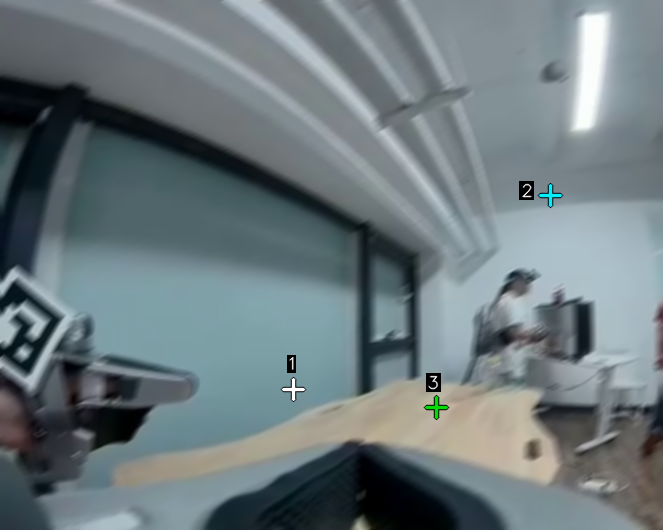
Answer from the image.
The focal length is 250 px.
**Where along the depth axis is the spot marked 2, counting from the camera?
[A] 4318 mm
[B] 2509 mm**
[B]

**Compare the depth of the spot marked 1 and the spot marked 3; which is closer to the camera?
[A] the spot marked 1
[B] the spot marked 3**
[B]

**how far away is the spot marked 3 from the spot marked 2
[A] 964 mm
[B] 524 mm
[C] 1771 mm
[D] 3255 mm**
[D]

